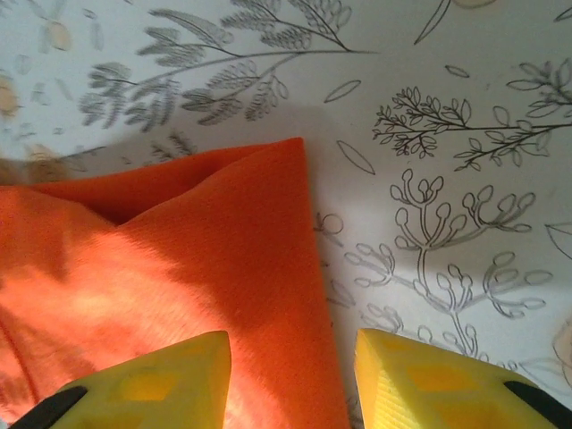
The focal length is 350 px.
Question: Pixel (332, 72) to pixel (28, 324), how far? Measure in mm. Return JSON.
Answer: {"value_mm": 180}

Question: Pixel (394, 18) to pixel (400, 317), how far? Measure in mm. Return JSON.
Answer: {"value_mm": 88}

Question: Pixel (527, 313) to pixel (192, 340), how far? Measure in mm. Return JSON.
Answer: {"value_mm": 92}

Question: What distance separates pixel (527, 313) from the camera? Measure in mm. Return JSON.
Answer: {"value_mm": 98}

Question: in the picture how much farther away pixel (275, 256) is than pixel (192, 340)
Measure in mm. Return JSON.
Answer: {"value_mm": 24}

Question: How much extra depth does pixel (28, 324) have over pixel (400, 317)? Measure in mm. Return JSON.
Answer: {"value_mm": 52}

